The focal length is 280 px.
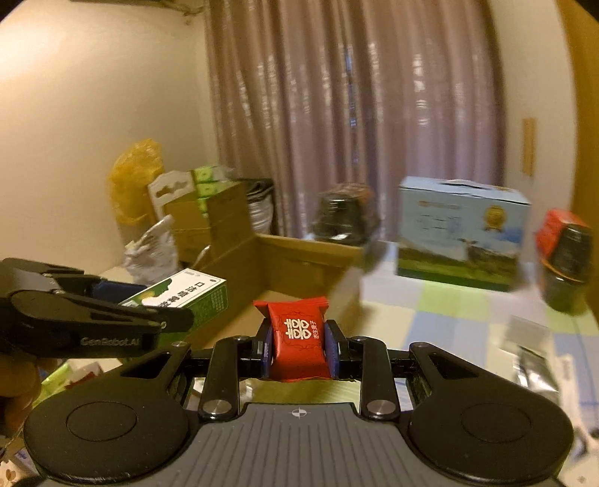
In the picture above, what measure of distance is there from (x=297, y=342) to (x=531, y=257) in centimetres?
81.3

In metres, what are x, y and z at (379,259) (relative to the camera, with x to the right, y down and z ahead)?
(0.196, 0.000, 0.658)

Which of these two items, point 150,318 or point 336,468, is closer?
point 336,468

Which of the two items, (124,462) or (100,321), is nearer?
(124,462)

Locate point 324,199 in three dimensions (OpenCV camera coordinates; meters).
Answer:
(0.053, -0.124, 0.571)

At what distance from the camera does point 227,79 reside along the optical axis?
1.60m

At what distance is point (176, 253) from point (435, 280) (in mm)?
1006

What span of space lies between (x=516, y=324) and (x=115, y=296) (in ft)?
1.70

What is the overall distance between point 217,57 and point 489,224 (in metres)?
1.98

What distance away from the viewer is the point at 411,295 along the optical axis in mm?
522

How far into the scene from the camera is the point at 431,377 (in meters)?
0.07

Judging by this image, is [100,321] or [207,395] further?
[100,321]

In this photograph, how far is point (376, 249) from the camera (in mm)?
706

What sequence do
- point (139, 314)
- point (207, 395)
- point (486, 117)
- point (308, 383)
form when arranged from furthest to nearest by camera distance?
point (486, 117) → point (308, 383) → point (139, 314) → point (207, 395)

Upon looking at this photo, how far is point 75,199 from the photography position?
112.6 cm

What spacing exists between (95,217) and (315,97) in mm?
1414

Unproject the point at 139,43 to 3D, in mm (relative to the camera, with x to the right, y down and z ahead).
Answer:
(-1012, -1374, 1158)

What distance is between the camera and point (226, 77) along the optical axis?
1.59 m

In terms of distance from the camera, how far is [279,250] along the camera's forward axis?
516 mm

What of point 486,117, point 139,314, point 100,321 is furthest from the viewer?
point 486,117

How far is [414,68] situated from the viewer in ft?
3.62

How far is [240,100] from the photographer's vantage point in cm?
163.5

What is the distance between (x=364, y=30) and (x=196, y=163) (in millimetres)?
1435
